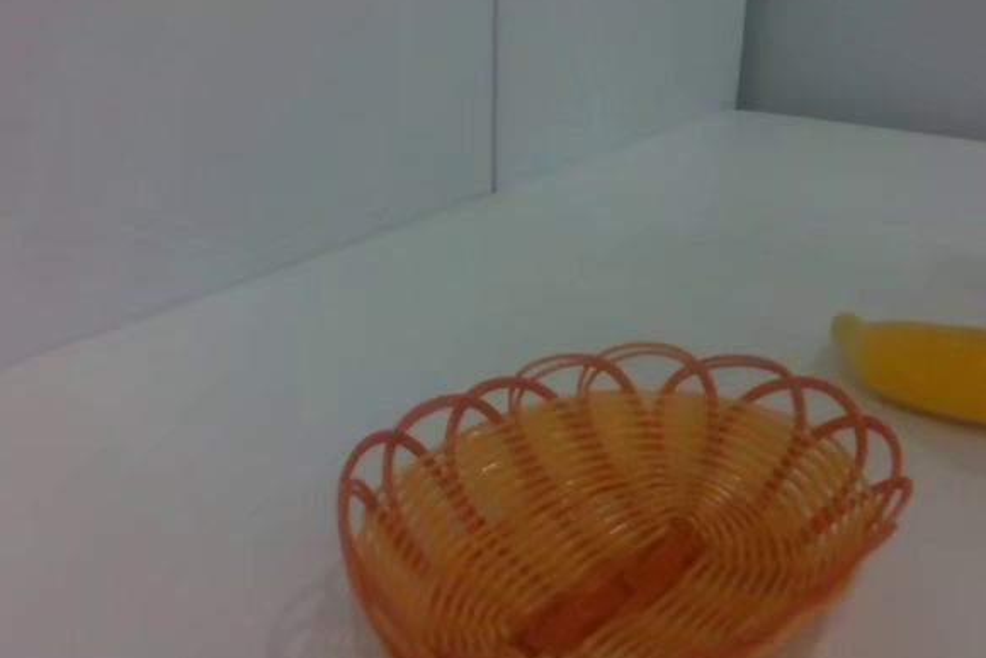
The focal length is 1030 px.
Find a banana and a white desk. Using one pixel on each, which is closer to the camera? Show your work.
Banana: pixel (918, 368), depth: about 40.5 cm
White desk: pixel (157, 527), depth: about 35.2 cm
Compare the depths: 35.2 < 40.5
Closer to the camera: white desk
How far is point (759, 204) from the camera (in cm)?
67.2
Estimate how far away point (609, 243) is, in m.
0.607
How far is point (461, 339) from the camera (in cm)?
48.7
